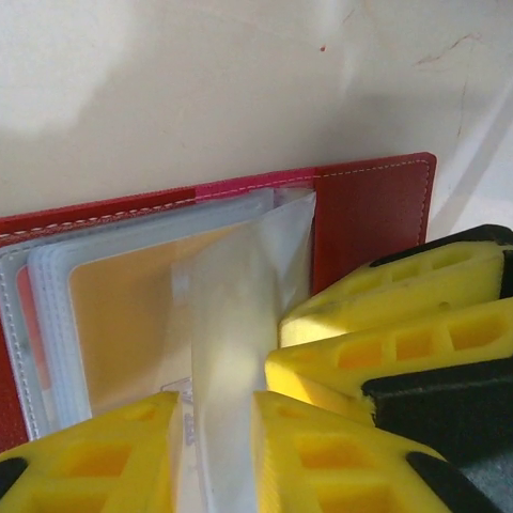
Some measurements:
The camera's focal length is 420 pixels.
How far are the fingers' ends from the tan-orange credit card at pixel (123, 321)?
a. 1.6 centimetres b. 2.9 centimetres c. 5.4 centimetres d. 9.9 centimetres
b
